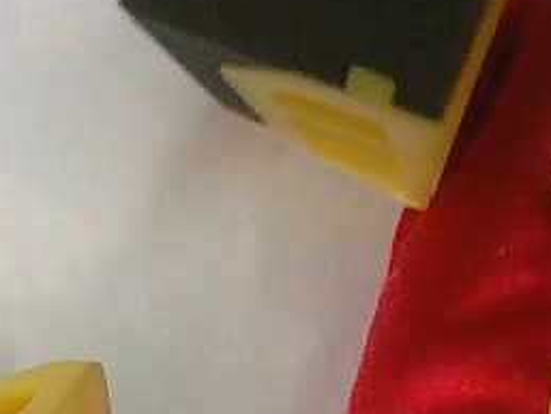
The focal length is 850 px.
range pixel (232, 119) to pixel (33, 181) (inches): 1
distance camera to pixel (241, 262) (inches): 5
pixel (468, 224) distance from viewpoint (inches): 4
